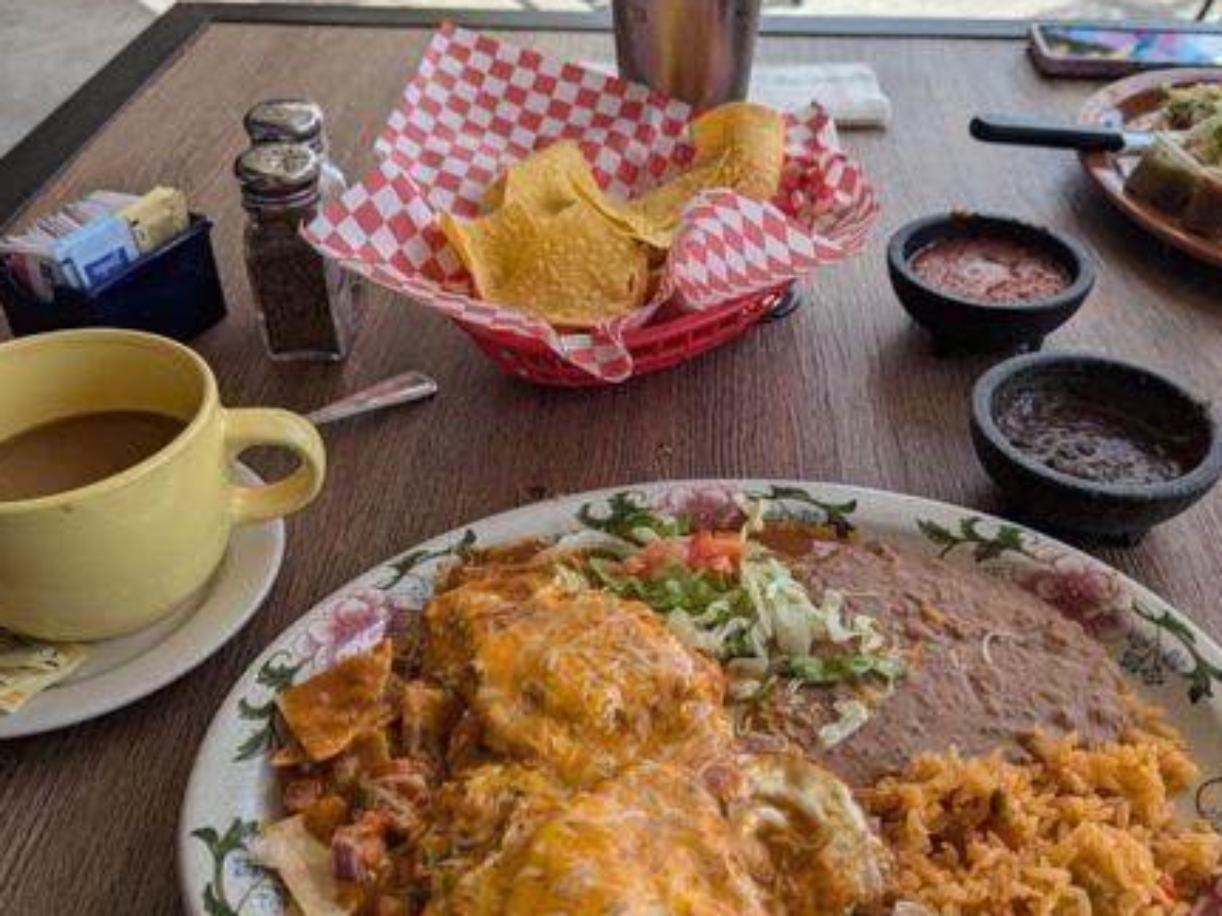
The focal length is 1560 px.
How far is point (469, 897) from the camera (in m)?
0.472
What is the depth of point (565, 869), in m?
0.463
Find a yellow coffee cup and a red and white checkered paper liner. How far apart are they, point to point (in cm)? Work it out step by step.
Yellow coffee cup: at (106, 517), depth ≈ 51.8 cm
Red and white checkered paper liner: at (625, 157), depth ≈ 82.6 cm
Difference across the image ≈ 25.4 cm
Depth difference = 82.6 − 51.8 = 30.8 cm
Straight-line distance = √(difference across the image² + depth difference²) = √(25.4² + 30.8²) = 39.9 cm
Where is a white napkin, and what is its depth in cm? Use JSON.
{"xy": [815, 86], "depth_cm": 95.5}
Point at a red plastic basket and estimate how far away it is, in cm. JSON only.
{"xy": [639, 344], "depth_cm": 68.6}
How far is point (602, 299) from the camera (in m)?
0.701
